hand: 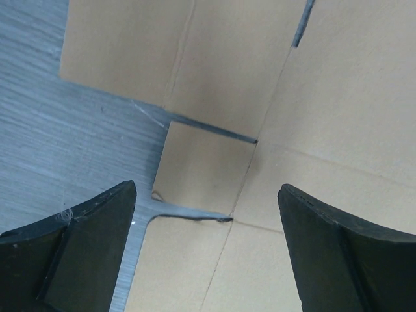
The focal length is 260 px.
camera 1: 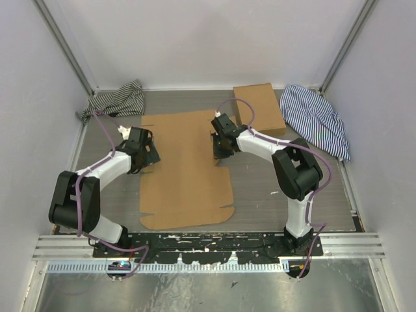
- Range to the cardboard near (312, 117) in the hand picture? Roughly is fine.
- From the look of it, the cardboard near (312, 117) in the hand picture is 167 millimeters from the camera.
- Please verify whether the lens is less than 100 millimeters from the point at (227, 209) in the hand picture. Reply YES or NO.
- NO
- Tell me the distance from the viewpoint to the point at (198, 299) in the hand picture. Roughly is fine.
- Measured from the camera, the point at (198, 299) in the hand picture is 202 millimeters away.
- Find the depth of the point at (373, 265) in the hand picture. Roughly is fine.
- The picture puts the point at (373, 265) in the hand picture at a depth of 63 millimeters.
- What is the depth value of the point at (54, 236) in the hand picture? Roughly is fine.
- The camera sees the point at (54, 236) in the hand picture at a depth of 74 millimeters.
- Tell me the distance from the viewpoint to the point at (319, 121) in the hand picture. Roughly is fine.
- The distance from the camera to the point at (319, 121) in the hand picture is 168 millimeters.
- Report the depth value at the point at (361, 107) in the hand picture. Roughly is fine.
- The range from the camera to the point at (361, 107) in the hand picture is 167 millimeters.
